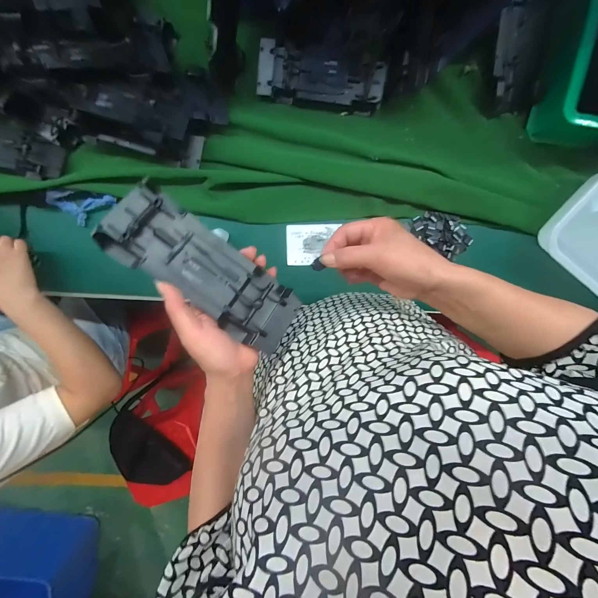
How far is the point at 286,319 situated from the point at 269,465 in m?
0.14

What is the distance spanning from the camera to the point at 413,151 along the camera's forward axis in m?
0.45

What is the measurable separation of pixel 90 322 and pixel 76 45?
1.831 feet

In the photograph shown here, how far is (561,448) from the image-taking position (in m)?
0.14

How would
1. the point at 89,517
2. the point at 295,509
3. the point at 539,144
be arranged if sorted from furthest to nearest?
1. the point at 89,517
2. the point at 539,144
3. the point at 295,509

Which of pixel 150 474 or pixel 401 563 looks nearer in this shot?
pixel 401 563

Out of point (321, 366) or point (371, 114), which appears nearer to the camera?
point (321, 366)

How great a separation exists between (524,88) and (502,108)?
0.04 m

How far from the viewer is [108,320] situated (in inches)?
28.28

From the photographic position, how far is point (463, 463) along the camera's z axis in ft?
0.49

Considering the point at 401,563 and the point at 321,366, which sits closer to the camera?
the point at 401,563

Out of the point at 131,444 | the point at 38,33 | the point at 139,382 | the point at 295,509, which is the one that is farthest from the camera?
the point at 139,382

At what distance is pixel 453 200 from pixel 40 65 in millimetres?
620

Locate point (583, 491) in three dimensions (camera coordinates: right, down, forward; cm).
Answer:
(13.8, 9.3, 13.1)

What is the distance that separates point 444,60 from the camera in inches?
14.72

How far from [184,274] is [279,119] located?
0.34 metres

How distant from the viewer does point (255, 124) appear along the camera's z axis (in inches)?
17.24

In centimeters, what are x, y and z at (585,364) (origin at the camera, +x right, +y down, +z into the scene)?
(22.7, 5.2, 21.4)

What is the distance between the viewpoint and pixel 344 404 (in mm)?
200

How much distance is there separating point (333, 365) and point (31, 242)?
0.58 meters

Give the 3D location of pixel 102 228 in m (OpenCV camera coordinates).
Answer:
(-0.169, -0.060, 0.231)

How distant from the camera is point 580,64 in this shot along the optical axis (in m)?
0.36

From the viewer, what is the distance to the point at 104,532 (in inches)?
57.16
